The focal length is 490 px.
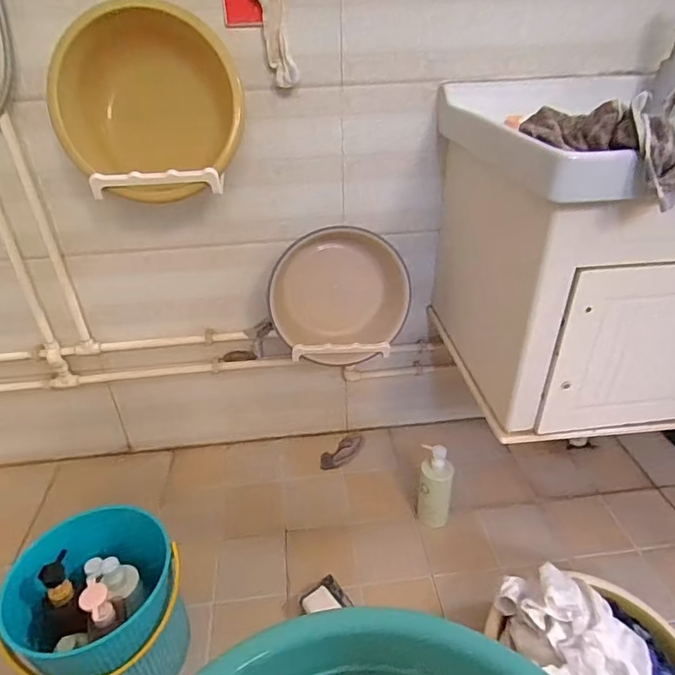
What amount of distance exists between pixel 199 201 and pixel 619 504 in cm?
117.0

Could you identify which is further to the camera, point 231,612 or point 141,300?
point 141,300

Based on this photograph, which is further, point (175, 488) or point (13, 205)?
point (175, 488)

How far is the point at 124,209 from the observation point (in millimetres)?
1005

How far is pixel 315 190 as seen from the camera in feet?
3.366

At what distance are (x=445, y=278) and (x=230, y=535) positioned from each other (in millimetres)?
744

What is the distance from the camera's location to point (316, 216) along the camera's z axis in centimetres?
105.2

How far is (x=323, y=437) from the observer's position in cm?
136.3

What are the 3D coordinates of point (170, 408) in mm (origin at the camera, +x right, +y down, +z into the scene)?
(-455, 192, 1322)

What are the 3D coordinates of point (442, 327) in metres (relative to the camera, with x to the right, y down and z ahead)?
(0.238, -0.023, 1.114)

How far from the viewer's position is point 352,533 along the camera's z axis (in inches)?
44.14

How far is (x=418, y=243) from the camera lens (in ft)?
3.552

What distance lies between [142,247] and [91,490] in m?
0.635

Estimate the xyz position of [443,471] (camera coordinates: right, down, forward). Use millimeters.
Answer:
(227, 288, 1055)

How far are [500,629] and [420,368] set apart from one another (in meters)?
0.634

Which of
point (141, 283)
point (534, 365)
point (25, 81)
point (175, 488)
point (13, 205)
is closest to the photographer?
point (534, 365)

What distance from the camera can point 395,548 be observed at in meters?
1.085

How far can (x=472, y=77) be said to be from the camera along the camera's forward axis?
960 mm

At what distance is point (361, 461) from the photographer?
129.7 cm

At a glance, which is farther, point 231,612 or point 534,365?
point 231,612

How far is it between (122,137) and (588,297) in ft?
2.714

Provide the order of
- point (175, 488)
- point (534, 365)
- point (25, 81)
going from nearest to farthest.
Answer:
point (534, 365) → point (25, 81) → point (175, 488)

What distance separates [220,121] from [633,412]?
36.05 inches
